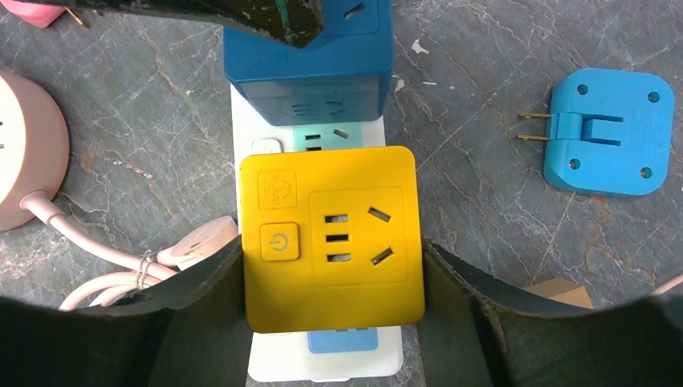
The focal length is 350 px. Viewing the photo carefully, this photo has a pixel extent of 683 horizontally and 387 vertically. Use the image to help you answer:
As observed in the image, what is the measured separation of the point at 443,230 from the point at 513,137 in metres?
0.067

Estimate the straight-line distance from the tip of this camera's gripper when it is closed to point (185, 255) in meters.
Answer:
0.079

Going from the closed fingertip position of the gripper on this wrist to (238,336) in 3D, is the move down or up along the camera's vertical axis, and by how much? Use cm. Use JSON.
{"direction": "down", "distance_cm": 2.7}

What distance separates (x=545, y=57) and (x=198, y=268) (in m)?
0.214

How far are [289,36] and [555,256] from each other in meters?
0.183

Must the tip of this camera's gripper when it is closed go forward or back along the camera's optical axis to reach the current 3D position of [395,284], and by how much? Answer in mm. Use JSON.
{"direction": "back", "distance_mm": 37}

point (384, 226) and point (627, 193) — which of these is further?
point (627, 193)

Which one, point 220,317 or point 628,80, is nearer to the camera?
point 220,317

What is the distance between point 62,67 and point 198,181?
4.66 inches

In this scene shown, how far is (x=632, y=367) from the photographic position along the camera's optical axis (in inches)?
1.55

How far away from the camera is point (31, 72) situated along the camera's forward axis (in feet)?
0.729

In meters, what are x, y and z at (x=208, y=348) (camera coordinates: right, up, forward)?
(-0.032, -0.037, 0.084)

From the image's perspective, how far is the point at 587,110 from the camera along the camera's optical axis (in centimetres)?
18.2

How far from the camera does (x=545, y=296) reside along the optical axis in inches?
6.87

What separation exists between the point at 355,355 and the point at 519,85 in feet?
0.572

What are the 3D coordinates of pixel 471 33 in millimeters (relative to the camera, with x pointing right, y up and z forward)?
(78, 95, 204)

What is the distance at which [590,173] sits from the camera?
0.589ft

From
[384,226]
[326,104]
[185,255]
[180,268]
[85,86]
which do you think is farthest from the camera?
[85,86]

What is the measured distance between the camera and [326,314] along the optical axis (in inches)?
4.43

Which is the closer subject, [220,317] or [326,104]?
[220,317]

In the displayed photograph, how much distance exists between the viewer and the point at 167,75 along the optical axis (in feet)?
0.708

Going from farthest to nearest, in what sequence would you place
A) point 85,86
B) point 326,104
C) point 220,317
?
point 85,86 > point 326,104 > point 220,317

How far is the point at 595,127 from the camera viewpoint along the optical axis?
181 mm

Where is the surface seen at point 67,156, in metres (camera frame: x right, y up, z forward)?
(-0.170, 0.024, 0.215)

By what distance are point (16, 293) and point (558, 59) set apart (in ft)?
1.171

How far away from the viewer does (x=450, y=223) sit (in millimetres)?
199

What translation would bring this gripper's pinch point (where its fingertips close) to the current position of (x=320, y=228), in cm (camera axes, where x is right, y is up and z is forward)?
(-0.5, 0.6, -3.6)
